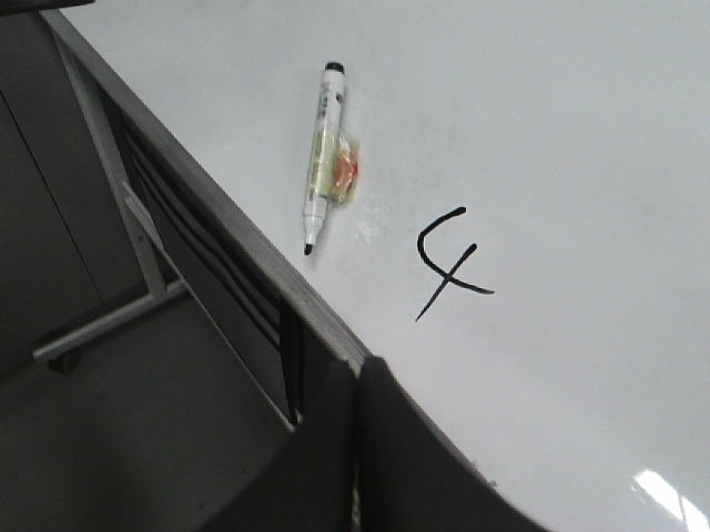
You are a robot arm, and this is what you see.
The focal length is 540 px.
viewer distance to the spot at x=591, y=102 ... 30.0 cm
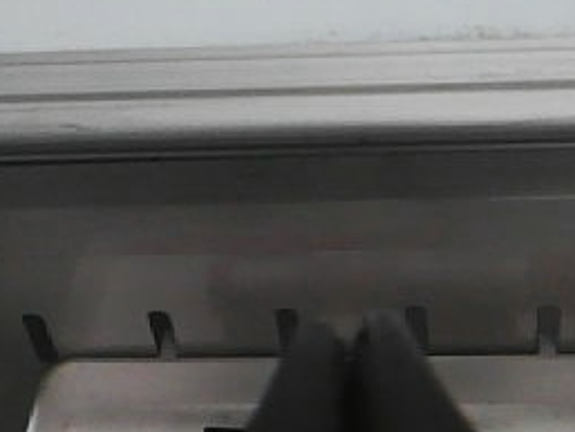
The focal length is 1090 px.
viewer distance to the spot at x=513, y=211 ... 28.3 cm
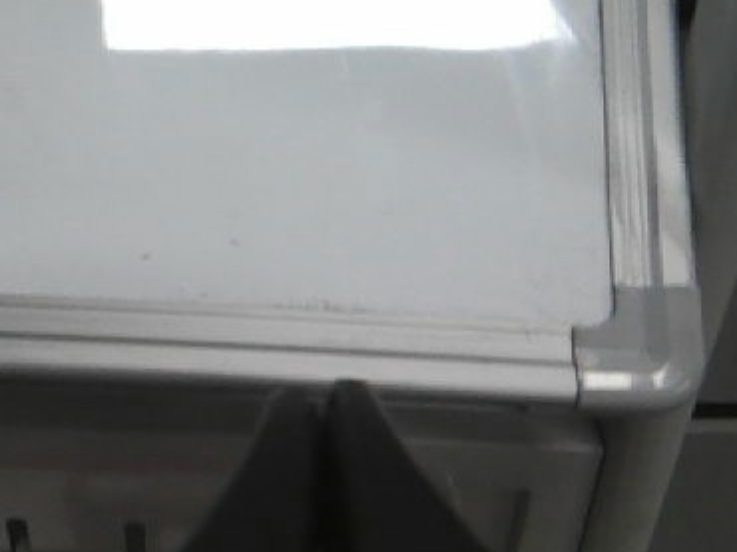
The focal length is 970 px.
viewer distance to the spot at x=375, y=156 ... 25.6 cm
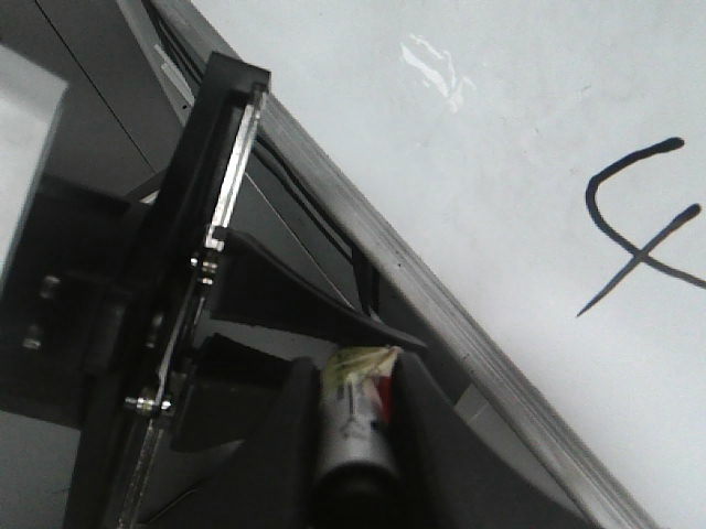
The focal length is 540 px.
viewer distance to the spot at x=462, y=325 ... 24.4 cm
